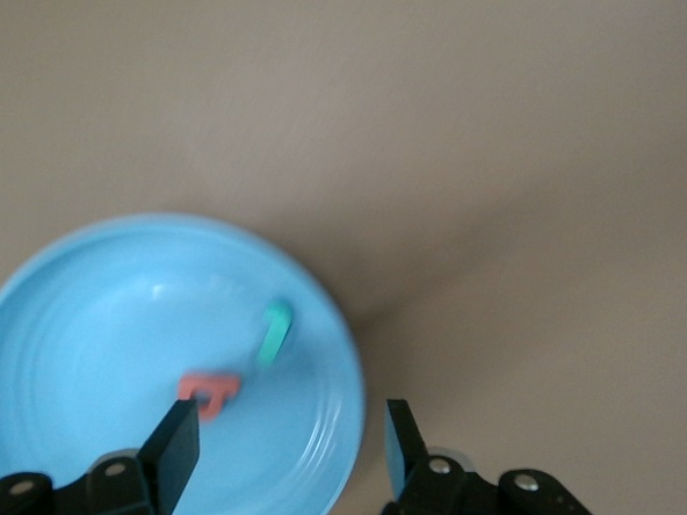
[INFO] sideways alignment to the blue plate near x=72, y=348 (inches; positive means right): -4.7
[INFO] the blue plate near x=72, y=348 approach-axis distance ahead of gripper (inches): 2.8
